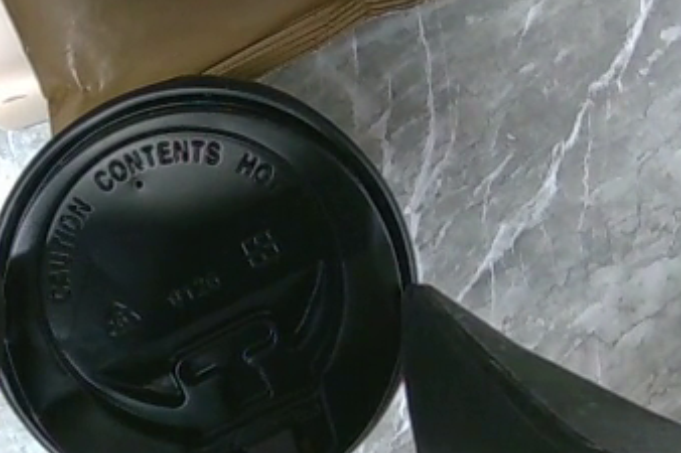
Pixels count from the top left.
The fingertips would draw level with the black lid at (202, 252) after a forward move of 0.8cm.
